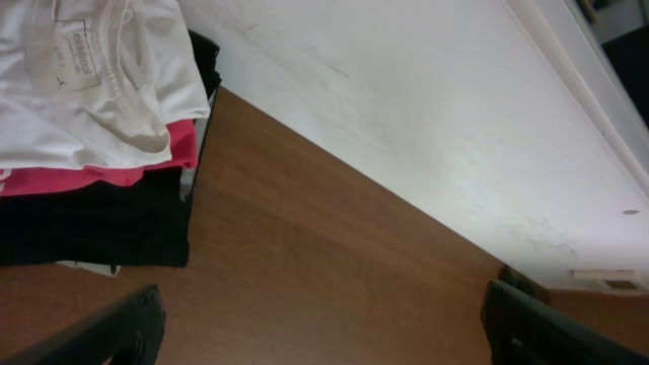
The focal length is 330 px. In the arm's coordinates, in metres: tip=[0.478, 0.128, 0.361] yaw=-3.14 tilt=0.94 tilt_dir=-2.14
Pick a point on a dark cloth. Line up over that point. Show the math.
Dark cloth: pixel (104, 223)
Going straight down, the gripper lands at: (131, 283)
Gap right in the image ≈ -0.041 m
Gap up in the image ≈ 0.059 m
Image right, in the arm's axes = (cos(yaw), sin(yaw)) = (cos(-3.14), sin(-3.14)) = (-1.000, -0.002)
Image up, in the arm's axes = (-sin(yaw), cos(yaw)) = (0.002, -1.000)
Move = gap right × image right + gap up × image up = -0.041 × (-1.000, -0.002) + 0.059 × (0.002, -1.000) = (0.041, -0.059) m
New position = tip + move = (0.478, 0.128) + (0.041, -0.059) = (0.519, 0.069) m
Distance to move = √(0.041² + (-0.059)²) = 0.072 m
Lined up to begin with (within 0.02 m)? 0.072 ≥ 0.02, so no
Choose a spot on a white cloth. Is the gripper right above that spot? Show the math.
White cloth: pixel (99, 77)
Going straight down, the gripper lands at: (131, 283)
Gap right in the image ≈ -0.071 m
Gap up in the image ≈ 0.173 m
Image right, in the arm's axes = (cos(yaw), sin(yaw)) = (cos(-3.14), sin(-3.14)) = (-1.000, -0.002)
Image up, in the arm's axes = (-sin(yaw), cos(yaw)) = (0.002, -1.000)
Move = gap right × image right + gap up × image up = -0.071 × (-1.000, -0.002) + 0.173 × (0.002, -1.000) = (0.071, -0.173) m
New position = tip + move = (0.478, 0.128) + (0.071, -0.173) = (0.549, -0.045) m
Distance to move = √(0.071² + (-0.173)²) = 0.187 m
Lined up (within 0.02 m)? 0.187 ≥ 0.02, so no
